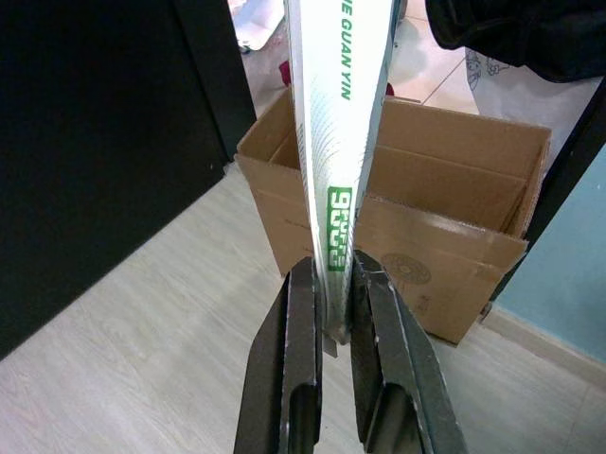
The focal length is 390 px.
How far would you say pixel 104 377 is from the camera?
2.668 feet

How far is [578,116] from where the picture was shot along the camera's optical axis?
25.61 inches

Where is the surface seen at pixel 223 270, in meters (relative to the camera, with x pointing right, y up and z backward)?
(-0.199, -0.110, -0.938)

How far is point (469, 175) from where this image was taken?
2.097ft

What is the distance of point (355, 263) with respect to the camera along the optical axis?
0.303 feet

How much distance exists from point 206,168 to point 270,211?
0.463 metres

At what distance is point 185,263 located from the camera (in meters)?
0.964

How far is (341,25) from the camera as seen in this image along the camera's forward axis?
71mm

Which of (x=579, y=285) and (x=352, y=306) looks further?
(x=579, y=285)

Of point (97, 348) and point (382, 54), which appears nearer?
point (382, 54)

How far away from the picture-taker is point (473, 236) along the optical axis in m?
0.460

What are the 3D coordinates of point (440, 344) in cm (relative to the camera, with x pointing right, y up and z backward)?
(27.4, -24.4, -78.8)

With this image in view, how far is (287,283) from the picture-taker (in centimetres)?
8.7

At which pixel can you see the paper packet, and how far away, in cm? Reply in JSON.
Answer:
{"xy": [333, 150], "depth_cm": 7.6}

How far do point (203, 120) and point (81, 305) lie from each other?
0.538m

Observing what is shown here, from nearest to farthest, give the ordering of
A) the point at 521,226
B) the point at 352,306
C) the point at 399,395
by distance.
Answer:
the point at 399,395 < the point at 352,306 < the point at 521,226

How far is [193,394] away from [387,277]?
0.796m

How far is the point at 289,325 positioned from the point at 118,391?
87.5 centimetres
